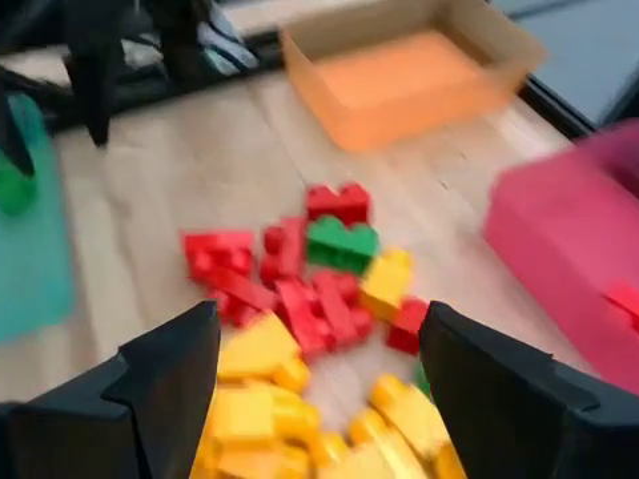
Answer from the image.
- finger-to-yellow block located at (385, 284) gap (cm): 25.8
- the green block located at (341, 248) sideways distance from gripper (cm; count left as positive): -4.0
